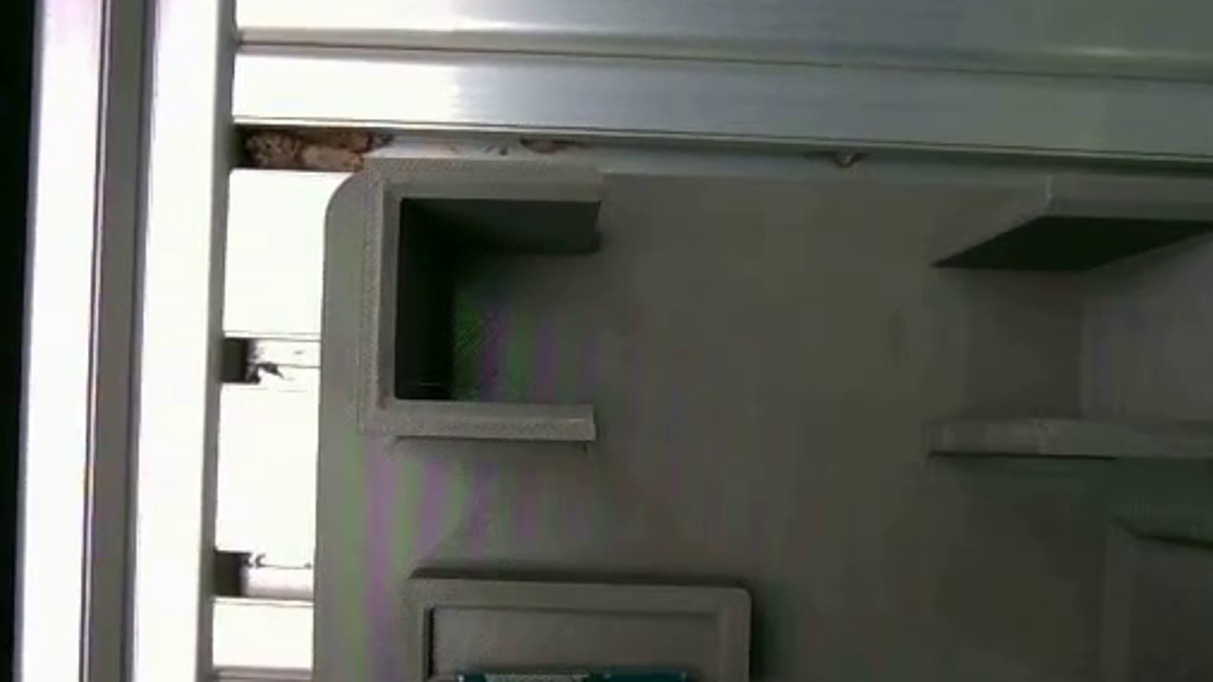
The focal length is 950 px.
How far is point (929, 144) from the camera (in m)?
0.174
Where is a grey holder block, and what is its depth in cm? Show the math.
Pixel: (431, 218)
Edges: (459, 436), (465, 163)
Size in the image = √((465 - 459)² + (436 - 163)²) = 273 px
Actual size ≈ 3.8 cm
Depth = focal length × actual size / size in the image = 950 × 3.8 / 273 = 13.2 cm
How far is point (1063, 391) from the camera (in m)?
0.167
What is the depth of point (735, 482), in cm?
16.8
